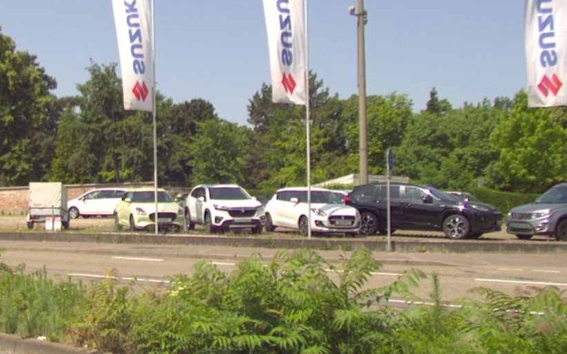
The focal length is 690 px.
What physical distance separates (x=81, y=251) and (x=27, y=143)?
5081 cm

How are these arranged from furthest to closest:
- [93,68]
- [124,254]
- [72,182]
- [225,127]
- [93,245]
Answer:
[225,127], [72,182], [93,68], [93,245], [124,254]

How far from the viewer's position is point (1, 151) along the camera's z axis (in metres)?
62.7

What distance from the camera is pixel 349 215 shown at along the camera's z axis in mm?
21320

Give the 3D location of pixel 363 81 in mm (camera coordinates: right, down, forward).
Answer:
(2894, -3530, 27765)

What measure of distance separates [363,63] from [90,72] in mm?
26524

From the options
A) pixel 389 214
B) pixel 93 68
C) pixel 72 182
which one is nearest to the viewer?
pixel 389 214

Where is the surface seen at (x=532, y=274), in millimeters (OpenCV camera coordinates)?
(4996, 1982, 15839)

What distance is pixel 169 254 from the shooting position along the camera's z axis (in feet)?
59.2

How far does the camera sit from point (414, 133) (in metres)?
76.0

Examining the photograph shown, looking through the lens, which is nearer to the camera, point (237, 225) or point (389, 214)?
point (389, 214)

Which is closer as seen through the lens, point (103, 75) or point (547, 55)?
point (547, 55)

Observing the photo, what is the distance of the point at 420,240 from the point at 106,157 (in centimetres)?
2953

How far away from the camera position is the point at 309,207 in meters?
20.2

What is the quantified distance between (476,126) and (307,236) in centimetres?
5805

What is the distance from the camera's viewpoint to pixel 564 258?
792 inches

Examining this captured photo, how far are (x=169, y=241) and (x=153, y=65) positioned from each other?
535 centimetres

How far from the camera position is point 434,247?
787 inches

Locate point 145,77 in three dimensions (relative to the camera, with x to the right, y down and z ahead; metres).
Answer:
(-4.21, -2.97, 20.82)

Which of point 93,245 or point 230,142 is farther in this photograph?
point 230,142

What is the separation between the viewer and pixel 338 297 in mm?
4943

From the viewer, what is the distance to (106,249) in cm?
1986

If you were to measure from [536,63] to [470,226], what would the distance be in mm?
4743
